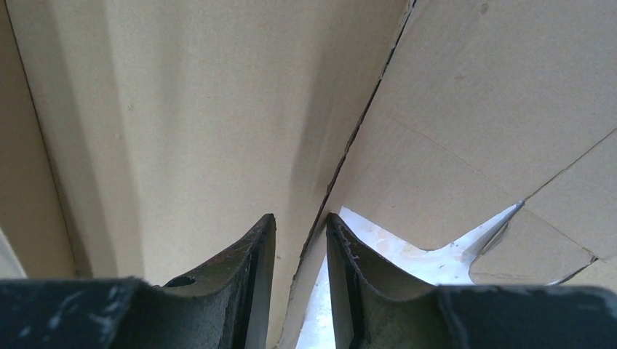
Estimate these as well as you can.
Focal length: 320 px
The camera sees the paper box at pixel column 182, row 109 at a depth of 16.0 centimeters.
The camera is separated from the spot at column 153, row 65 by 15.0 centimeters.
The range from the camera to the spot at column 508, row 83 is 13.7 centimeters.
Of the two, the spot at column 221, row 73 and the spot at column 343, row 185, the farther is the spot at column 343, row 185.
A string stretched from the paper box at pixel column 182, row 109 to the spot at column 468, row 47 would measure 13.7 centimeters.
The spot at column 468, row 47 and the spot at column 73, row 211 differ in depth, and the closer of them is the spot at column 468, row 47.
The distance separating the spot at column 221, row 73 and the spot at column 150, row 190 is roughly 9.0 centimeters.
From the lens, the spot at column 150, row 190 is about 19.1 centimeters away.
